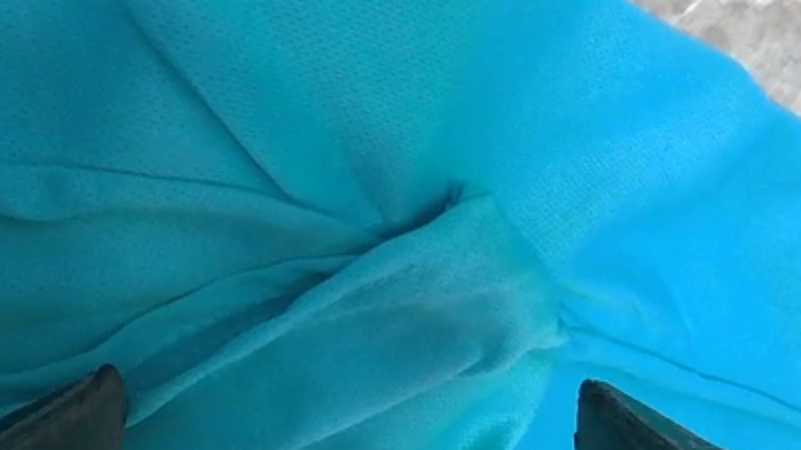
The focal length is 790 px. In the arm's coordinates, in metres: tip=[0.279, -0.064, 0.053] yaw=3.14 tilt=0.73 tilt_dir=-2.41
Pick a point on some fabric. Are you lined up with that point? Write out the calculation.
Fabric: at (205, 103)
Spot straight below the gripper: (283, 339)
Gap right in the image ≈ -0.012 m
Gap up in the image ≈ 0.051 m
Image right, in the arm's axes = (cos(yaw), sin(yaw)) = (cos(3.14), sin(3.14)) = (-1.000, 0.002)
Image up, in the arm's axes = (-sin(yaw), cos(yaw)) = (-0.002, -1.000)
Move = gap right * image right + gap up * image up = -0.012 * (-1.000, 0.002) + 0.051 * (-0.002, -1.000) = (0.012, -0.051) m
New position = tip + move = (0.279, -0.064) + (0.012, -0.051) = (0.291, -0.115) m
Distance to move = sqrt(0.012^2 + (-0.051)^2) = 0.052 m
Lined up (within 0.02 m)? 0.052 >= 0.02, so no
